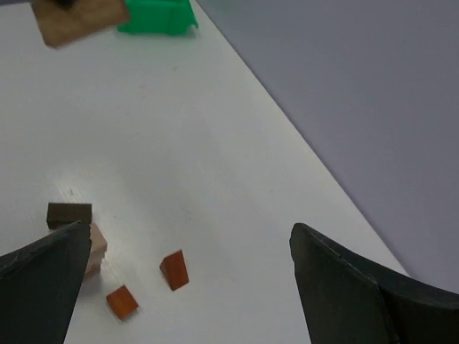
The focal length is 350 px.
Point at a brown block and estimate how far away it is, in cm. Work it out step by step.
Position in the image: (173, 268)
Endpoints: (165, 276), (185, 266)
Size in pixels = sqrt((185 - 165)^2 + (276 - 266)^2) = 22 px
True size ≈ 3.2 cm
Distance = focal length * true size / size in pixels = 350 * 3.2 / 22 = 50.9 cm
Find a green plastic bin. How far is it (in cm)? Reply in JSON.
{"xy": [157, 4], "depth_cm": 68.6}
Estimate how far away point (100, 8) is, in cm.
23.0
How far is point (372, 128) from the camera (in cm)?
58.2
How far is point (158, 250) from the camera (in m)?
0.531
